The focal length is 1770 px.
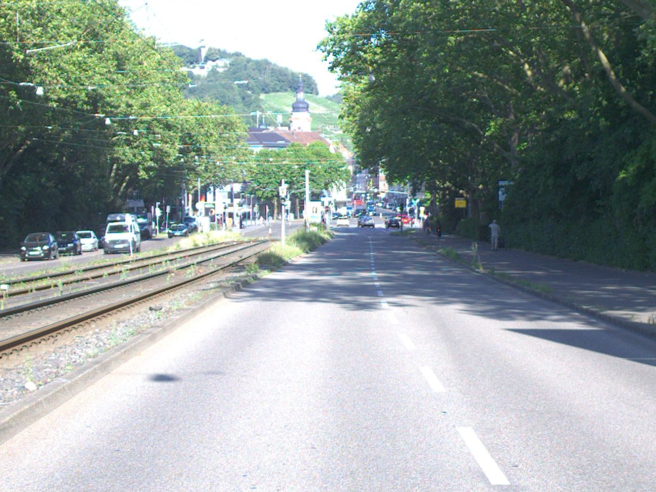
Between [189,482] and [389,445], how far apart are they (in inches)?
87.7

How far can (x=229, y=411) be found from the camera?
1436 cm

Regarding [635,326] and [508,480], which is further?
[635,326]

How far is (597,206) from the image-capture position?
68322mm

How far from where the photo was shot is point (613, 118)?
52.6 metres

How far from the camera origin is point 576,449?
39.9 ft

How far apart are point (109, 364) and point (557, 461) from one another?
713 centimetres

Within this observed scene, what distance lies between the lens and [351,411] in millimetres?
14510

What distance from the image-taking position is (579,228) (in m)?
72.0

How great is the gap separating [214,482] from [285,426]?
3.00 metres

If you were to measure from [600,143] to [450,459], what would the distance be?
50495 mm

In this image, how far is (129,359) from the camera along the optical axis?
19.0 meters

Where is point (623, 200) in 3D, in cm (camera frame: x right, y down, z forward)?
(1037, -160, 6205)

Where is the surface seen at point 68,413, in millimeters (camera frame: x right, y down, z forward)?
(-2063, 1324, 14084)

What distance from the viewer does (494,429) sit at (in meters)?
13.3

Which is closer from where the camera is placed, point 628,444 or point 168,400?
point 628,444

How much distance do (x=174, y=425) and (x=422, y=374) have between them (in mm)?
5204

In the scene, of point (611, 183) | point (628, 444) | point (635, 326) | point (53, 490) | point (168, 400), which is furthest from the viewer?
point (611, 183)

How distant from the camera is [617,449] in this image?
12224mm

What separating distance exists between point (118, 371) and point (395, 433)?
5.61m

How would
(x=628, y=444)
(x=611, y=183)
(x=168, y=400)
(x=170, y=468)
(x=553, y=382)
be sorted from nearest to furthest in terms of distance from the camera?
(x=170, y=468)
(x=628, y=444)
(x=168, y=400)
(x=553, y=382)
(x=611, y=183)

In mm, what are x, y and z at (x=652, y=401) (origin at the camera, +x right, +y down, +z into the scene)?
(2871, 1364, 15586)

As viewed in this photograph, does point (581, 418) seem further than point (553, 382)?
No
